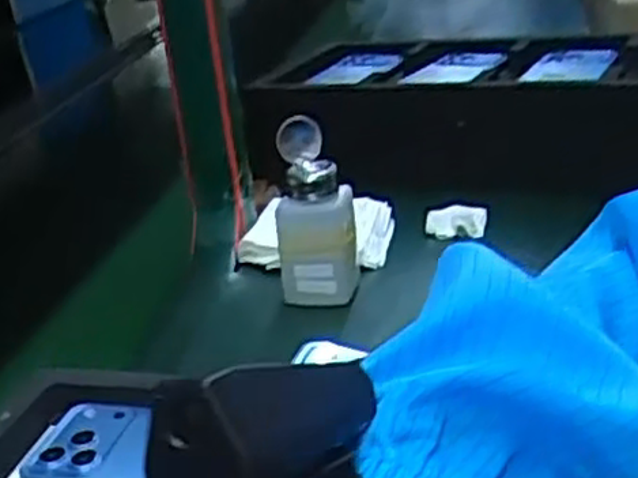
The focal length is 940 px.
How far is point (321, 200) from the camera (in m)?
0.679
